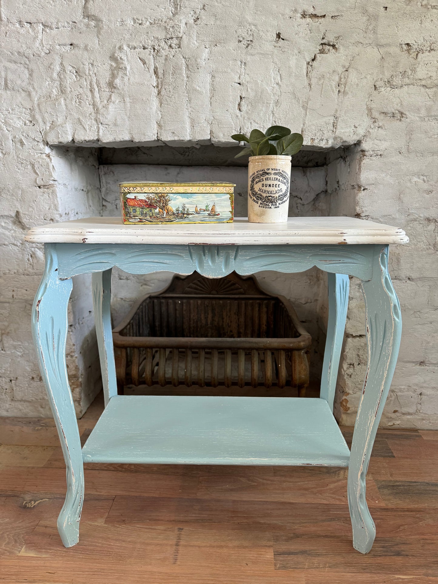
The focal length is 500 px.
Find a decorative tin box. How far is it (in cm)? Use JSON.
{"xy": [177, 202], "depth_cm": 80.7}
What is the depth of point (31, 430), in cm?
116.6
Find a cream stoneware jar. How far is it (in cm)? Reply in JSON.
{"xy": [269, 188], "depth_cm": 82.4}
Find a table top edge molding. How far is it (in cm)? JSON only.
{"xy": [226, 231], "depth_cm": 73.5}
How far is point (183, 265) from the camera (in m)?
0.770
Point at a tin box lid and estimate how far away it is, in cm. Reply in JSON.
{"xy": [172, 184], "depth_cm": 80.5}
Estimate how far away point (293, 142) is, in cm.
83.7
